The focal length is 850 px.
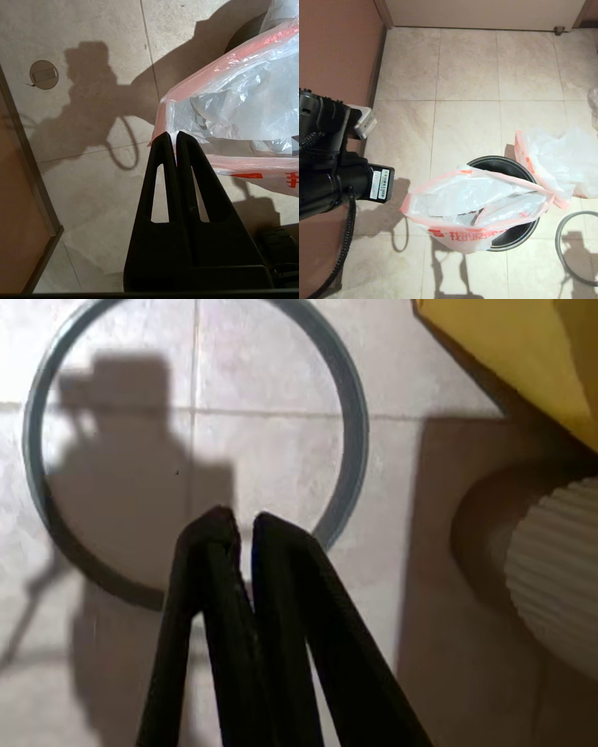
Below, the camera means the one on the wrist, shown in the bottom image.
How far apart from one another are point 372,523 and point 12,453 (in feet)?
0.913

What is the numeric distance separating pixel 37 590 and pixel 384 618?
10.77 inches

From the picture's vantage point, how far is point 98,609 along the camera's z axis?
63.3cm

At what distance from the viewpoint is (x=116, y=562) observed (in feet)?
2.063

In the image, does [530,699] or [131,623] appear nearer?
[131,623]

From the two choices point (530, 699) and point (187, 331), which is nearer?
point (187, 331)

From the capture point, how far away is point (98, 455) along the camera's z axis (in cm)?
61.2

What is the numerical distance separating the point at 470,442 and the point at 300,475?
0.135 metres

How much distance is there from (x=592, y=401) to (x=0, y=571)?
419mm

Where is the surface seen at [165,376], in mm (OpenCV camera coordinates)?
(-100, -107, 614)

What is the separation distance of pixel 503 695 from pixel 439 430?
232mm

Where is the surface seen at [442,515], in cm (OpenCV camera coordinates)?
(10.8, -0.6, 68.9)

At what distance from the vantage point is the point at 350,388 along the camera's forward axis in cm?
64.4

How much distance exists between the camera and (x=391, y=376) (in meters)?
0.655

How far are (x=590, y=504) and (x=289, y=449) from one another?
8.35 inches

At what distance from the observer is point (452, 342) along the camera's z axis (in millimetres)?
662

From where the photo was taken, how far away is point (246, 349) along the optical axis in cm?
62.5

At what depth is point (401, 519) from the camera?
26.77 inches

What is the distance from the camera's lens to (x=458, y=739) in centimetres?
73.0

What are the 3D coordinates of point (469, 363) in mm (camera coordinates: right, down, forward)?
(123, -120, 669)
